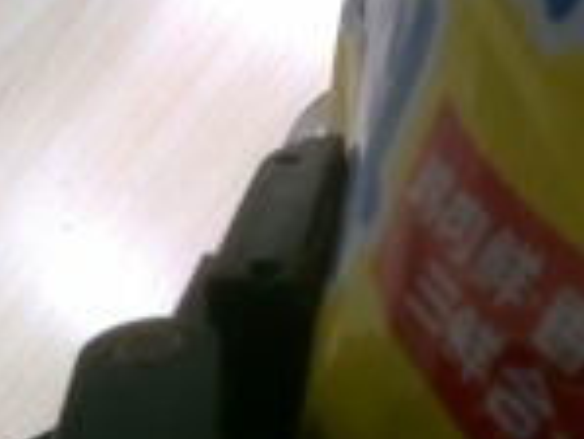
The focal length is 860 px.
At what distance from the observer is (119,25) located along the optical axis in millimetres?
260

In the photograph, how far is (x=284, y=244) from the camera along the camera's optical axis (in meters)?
0.096

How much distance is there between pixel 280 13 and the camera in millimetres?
321

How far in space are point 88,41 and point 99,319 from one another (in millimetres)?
169

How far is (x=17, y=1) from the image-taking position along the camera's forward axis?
0.732 feet

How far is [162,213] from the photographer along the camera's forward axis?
366 millimetres

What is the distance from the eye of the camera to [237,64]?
1.064 feet

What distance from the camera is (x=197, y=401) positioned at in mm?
73

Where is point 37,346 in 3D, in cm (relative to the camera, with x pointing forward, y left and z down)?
(36.8, 10.1, 5.1)

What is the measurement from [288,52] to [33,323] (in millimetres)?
145

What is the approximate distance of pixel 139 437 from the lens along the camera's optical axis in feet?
0.229

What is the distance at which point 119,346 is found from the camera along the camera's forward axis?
0.081 metres

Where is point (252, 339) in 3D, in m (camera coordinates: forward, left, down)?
(0.090, 0.004, 0.012)

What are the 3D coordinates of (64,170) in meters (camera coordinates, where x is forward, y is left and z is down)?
(0.293, 0.073, -0.017)
